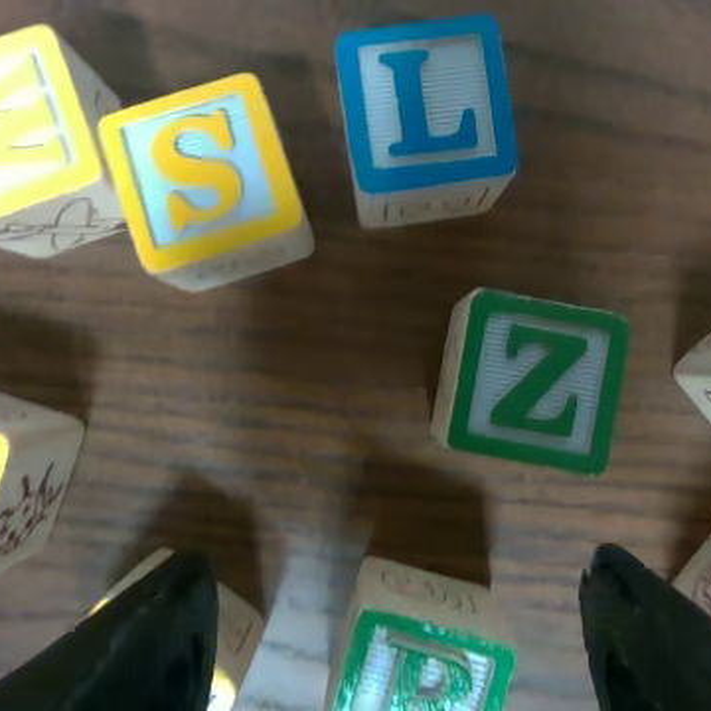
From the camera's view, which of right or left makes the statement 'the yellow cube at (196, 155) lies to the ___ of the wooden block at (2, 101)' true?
right

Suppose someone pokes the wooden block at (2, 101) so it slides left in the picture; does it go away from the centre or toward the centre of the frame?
away from the centre

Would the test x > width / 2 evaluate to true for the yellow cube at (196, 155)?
no

